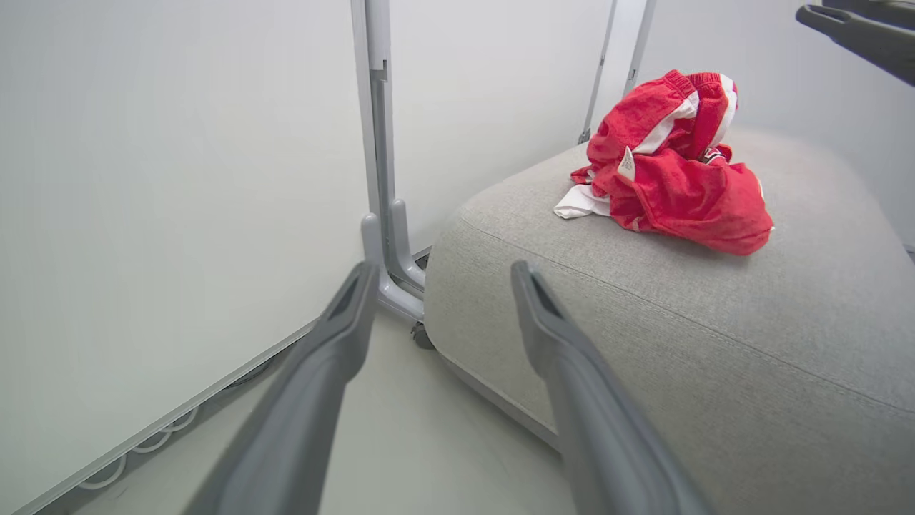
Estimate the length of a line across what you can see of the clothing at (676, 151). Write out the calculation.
Physical span ≈ 17.5 cm
Opposite edges: (660, 232), (693, 74)
Apparent span = √((693 − 660)² + (232 − 74)²) = 161 px
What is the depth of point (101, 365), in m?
0.40
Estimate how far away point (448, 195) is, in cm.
87.4
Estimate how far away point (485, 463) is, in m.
0.52
